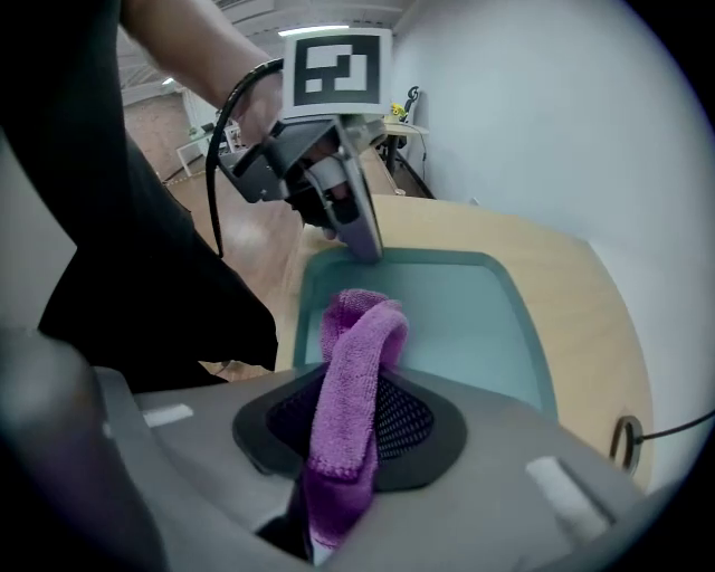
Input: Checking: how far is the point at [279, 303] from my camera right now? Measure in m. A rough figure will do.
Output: 1.10 meters.
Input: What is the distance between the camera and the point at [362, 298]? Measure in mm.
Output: 118 millimeters.
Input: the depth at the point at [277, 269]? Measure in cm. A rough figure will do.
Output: 124 centimeters.
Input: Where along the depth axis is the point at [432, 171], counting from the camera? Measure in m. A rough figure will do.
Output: 1.56 meters.
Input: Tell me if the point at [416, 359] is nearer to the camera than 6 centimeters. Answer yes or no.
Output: No.
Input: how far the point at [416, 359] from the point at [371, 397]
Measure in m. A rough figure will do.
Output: 0.07 meters.
